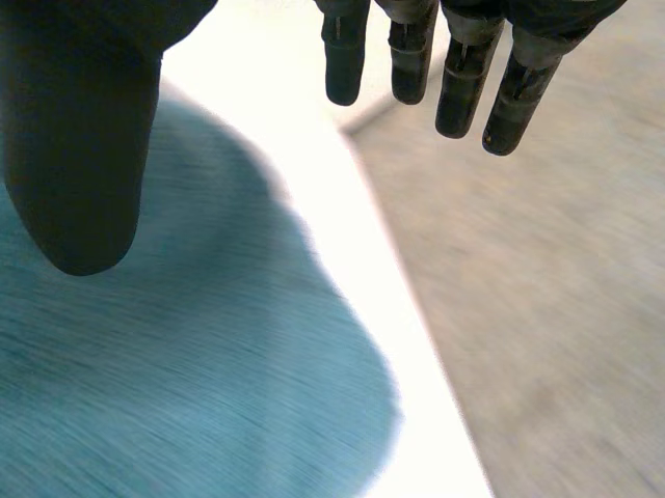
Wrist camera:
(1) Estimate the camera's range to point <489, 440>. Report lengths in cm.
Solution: about 54.5 cm
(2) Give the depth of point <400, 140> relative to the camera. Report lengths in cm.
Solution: about 79.1 cm
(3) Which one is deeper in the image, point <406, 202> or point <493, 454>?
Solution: point <406, 202>
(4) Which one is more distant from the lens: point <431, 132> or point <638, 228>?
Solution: point <431, 132>
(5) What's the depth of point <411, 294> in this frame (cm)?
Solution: about 66.8 cm
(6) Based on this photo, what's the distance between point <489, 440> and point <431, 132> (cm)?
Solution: about 51.8 cm
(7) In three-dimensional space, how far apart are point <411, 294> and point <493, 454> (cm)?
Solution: about 25.1 cm
